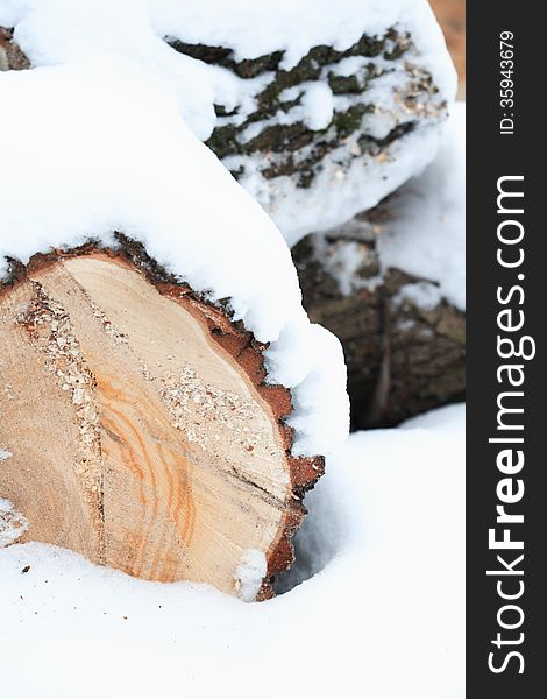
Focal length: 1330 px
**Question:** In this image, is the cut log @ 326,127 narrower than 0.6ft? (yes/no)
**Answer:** no

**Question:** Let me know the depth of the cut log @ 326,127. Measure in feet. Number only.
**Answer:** 5.4

